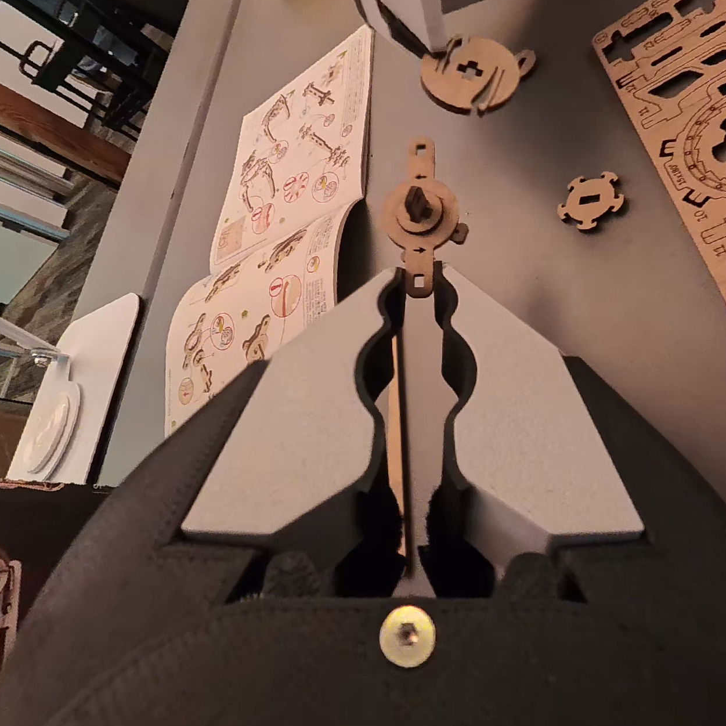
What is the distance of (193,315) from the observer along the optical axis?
0.963 feet

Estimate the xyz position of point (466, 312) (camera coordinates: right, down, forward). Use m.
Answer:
(0.025, -0.012, 0.106)

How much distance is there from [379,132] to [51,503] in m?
0.269

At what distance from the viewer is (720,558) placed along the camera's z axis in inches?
2.29

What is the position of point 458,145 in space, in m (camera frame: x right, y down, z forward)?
(0.047, -0.105, 0.209)

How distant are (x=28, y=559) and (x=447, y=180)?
0.923 ft

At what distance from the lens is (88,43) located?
5.330 ft

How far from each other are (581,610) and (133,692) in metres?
0.047

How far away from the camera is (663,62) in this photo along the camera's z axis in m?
0.145

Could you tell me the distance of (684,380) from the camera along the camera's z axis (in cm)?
12.2

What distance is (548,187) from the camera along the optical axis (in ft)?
0.553

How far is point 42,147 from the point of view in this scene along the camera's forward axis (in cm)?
217.0

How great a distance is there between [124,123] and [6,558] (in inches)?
99.73

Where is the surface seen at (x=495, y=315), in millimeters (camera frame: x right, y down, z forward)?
(32, -12, 105)

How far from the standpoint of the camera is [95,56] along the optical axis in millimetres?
1669

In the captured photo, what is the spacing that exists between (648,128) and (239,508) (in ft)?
0.559

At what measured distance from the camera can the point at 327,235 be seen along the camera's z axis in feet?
0.754

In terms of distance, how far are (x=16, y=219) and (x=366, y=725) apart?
4518 millimetres
